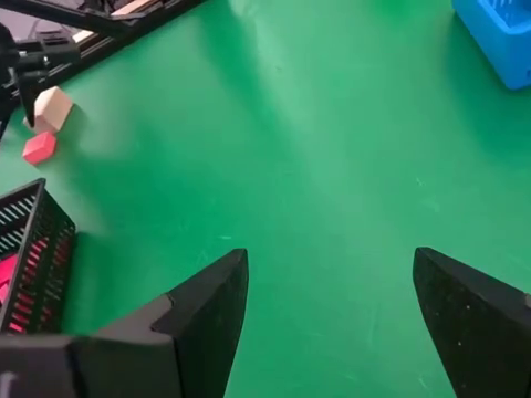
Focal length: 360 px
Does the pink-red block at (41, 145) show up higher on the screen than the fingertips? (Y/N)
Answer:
Y
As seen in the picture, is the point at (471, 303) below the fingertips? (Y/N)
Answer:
Y
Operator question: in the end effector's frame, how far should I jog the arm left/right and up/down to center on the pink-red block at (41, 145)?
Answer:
12.1 inches to the left / 1.2 inches down
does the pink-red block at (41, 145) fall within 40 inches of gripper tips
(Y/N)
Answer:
Y
